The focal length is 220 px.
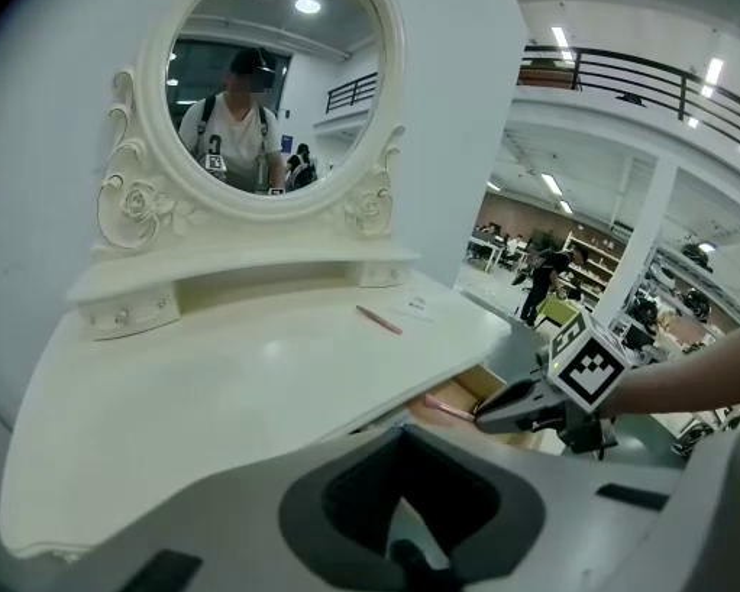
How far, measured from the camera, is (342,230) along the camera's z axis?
0.572 meters

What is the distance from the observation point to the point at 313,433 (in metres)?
0.209

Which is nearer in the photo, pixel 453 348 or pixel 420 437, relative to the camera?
pixel 420 437

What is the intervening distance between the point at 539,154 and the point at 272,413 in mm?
4772

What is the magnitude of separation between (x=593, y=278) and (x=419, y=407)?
6.585 meters

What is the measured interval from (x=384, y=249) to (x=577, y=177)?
478.3 centimetres

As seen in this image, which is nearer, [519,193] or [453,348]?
[453,348]

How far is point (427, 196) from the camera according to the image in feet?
2.310

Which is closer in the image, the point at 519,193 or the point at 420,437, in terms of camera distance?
the point at 420,437

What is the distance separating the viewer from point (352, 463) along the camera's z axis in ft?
0.215

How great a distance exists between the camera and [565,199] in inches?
143.88

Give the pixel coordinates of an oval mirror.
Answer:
(283, 84)

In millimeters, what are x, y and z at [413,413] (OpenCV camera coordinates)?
(83, 234, 393)

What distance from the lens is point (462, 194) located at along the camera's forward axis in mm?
817

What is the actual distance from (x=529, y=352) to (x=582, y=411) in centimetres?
229.1

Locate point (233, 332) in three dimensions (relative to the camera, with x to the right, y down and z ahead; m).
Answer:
(-0.224, 0.055, 0.332)

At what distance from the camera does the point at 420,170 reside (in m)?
0.631

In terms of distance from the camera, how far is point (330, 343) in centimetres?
34.7
